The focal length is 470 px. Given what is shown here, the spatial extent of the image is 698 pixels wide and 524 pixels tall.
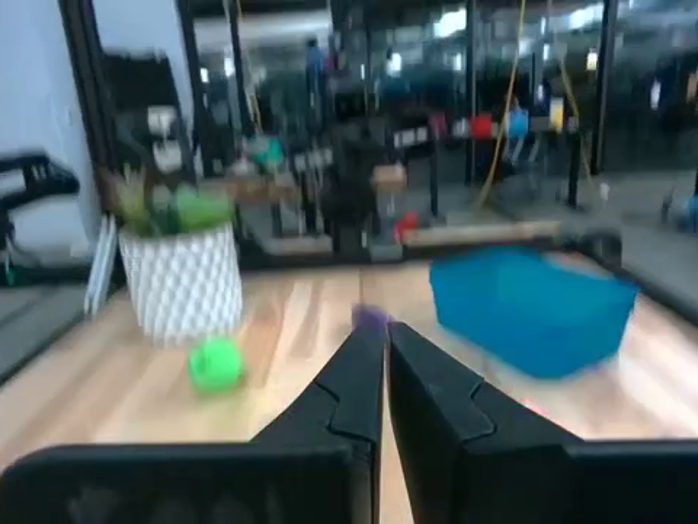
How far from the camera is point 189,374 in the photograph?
0.439 meters

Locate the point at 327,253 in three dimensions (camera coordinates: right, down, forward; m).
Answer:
(-0.034, -0.013, 0.770)

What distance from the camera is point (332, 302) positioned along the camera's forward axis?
25.24 inches

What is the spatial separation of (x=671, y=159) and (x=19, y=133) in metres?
5.323

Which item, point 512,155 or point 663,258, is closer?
point 663,258

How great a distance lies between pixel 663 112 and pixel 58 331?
5219mm

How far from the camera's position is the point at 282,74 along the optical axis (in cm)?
388.9

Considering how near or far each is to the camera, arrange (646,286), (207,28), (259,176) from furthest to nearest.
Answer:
(207,28) → (259,176) → (646,286)

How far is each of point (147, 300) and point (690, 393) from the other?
21.26 inches

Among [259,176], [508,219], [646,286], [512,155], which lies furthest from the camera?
[512,155]

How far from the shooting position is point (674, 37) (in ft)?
13.620

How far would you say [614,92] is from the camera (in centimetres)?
434.6

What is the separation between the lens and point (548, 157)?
4833mm

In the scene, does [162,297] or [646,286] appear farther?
[646,286]

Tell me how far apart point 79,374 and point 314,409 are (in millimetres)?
521

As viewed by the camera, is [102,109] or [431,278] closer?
[431,278]

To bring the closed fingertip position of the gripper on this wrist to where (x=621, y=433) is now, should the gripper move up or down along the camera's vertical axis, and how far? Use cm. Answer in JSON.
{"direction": "down", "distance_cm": 11.2}

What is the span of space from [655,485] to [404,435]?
0.056 meters

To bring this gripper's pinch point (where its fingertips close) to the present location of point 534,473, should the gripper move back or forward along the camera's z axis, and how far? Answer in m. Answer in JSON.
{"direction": "back", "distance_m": 0.068}

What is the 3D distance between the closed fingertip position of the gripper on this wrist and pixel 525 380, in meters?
0.370

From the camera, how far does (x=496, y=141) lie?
4.504 meters

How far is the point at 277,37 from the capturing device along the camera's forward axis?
3814 mm

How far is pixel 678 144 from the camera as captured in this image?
4.454 meters

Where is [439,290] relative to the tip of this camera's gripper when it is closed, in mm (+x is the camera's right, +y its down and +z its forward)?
(91, 14, 421)

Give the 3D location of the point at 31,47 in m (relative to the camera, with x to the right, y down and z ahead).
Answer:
(-1.795, -1.211, 2.652)

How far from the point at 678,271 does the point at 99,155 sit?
3.296m

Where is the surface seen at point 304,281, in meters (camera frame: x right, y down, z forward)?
(-0.067, 0.030, 0.722)
